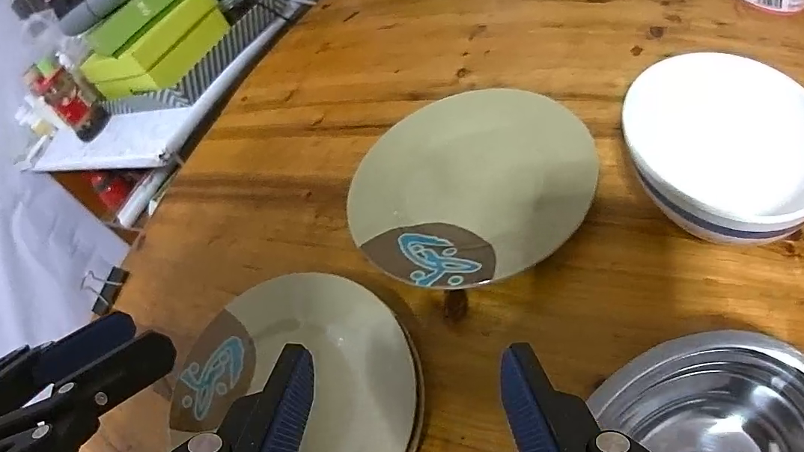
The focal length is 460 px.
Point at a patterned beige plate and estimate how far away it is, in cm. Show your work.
Position in the image: (477, 184)
Edge pixels: (350, 229), (594, 148)
Span in the image = √((594 - 350)² + (229 - 148)²) = 257 px
True span ≈ 14.8 cm
Distance = focal length × true span / span in the image = 460 × 14.8 / 257 = 26.5 cm
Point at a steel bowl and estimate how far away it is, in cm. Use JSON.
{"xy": [701, 400], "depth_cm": 14.7}
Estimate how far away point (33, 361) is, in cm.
16.2
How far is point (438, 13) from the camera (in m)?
0.428
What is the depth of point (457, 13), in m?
0.414
